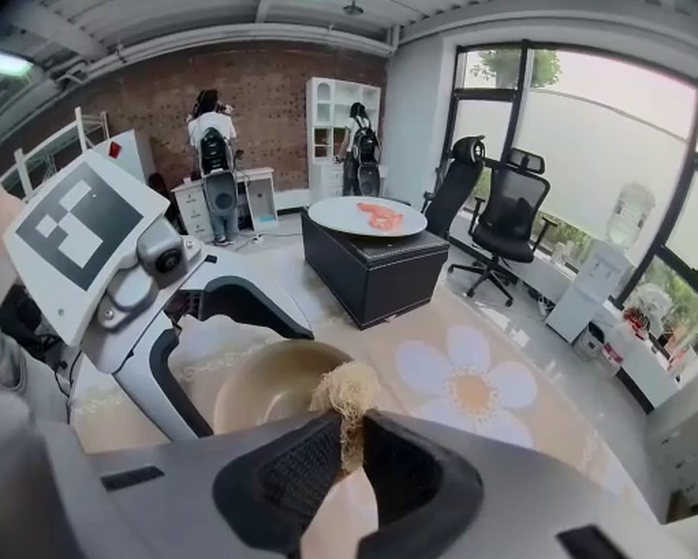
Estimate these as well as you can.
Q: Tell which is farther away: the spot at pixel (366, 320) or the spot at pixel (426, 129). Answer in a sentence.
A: Given the spot at pixel (366, 320) and the spot at pixel (426, 129), the farther one from the lens is the spot at pixel (426, 129).
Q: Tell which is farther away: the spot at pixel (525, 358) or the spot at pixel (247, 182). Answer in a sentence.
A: Given the spot at pixel (525, 358) and the spot at pixel (247, 182), the farther one from the lens is the spot at pixel (247, 182).
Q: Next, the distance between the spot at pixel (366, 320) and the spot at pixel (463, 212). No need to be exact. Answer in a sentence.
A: The estimated distance from the spot at pixel (463, 212) to the spot at pixel (366, 320) is 2.7 meters.
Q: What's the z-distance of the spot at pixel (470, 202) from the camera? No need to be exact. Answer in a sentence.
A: From the viewpoint of this photo, the spot at pixel (470, 202) is 2.4 meters away.
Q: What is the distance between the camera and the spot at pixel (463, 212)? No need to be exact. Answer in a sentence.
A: The picture puts the spot at pixel (463, 212) at a depth of 2.3 meters.
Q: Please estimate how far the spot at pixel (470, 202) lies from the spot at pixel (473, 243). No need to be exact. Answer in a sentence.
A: Measured point to point, the spot at pixel (470, 202) and the spot at pixel (473, 243) are 0.6 meters apart.
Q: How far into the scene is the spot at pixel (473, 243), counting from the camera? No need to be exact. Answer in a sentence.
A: Looking through the camera, the spot at pixel (473, 243) is about 2.2 meters away.
